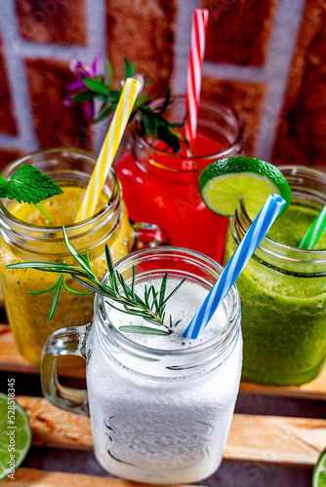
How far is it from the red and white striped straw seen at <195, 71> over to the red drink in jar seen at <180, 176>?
About 6 centimeters.

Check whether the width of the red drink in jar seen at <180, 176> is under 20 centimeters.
Yes.

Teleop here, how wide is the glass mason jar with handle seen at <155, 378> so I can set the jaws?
About 10 centimeters.

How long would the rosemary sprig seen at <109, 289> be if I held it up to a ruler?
About 9 centimeters.

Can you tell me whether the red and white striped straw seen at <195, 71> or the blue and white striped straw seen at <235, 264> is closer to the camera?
The blue and white striped straw.

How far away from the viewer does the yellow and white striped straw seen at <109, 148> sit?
About 46 centimeters.

